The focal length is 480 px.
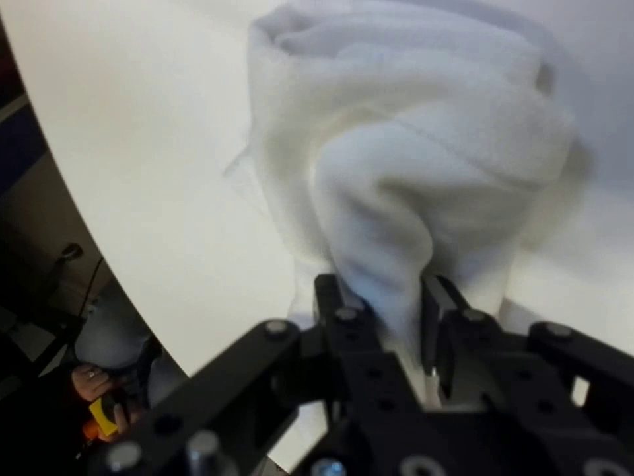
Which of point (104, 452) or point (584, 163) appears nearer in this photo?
point (104, 452)

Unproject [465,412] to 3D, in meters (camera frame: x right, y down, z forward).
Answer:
(0.029, 0.035, 0.099)

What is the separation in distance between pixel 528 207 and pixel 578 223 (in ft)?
0.065

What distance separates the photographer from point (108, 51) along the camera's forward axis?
0.568 feet

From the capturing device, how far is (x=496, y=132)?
0.137 m

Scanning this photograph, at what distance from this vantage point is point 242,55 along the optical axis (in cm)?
15.6

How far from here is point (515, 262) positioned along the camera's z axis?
0.180 m

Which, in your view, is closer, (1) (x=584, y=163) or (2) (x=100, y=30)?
(1) (x=584, y=163)

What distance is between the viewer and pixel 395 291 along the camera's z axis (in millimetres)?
146

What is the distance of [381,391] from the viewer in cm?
9.3

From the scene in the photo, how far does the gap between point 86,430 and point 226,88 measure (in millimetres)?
941

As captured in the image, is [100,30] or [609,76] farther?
[100,30]

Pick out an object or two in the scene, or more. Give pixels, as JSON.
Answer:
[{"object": "towel", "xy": [395, 125]}]

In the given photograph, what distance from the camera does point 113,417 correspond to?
0.908 metres

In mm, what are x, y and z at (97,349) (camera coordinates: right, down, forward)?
(-456, 231, 981)

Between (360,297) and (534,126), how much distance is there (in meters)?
0.068

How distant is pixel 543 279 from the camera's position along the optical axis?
0.182m

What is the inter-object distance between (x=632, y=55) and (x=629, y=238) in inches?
2.42
